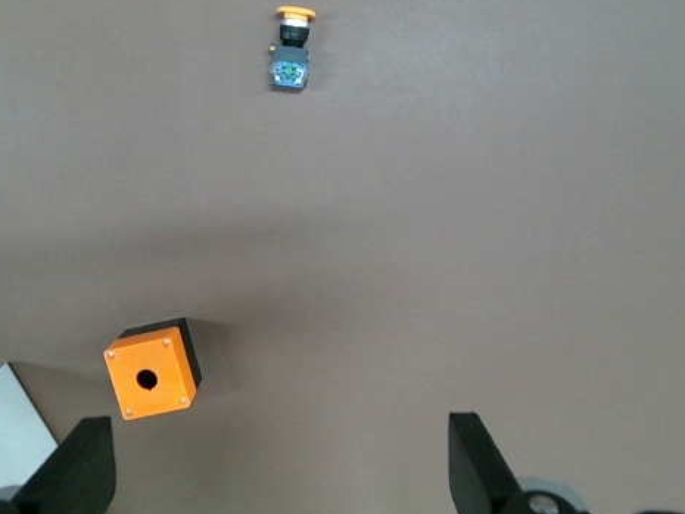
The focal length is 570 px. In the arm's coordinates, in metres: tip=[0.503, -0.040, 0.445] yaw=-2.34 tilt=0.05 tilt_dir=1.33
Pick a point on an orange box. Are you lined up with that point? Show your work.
Orange box: pixel (153, 368)
Going straight down, the gripper lands at: (322, 214)
Offset right in the picture ≈ -0.168 m
Offset up in the picture ≈ -0.144 m
Picture right, in the arm's axes = (cos(yaw), sin(yaw)) = (cos(-2.34), sin(-2.34)) = (-0.696, -0.718)
Picture up, in the arm's axes = (-sin(yaw), cos(yaw)) = (0.718, -0.696)
Move = offset right × picture right + offset up × picture up = -0.168 × (-0.696, -0.718) + (-0.144) × (0.718, -0.696) = (0.014, 0.221) m
Goal = tip + move = (0.503, -0.040) + (0.014, 0.221) = (0.517, 0.181) m
Distance to move = √(0.014² + 0.221²) = 0.221 m
Lined up (within 0.02 m)? 0.221 ≥ 0.02, so no
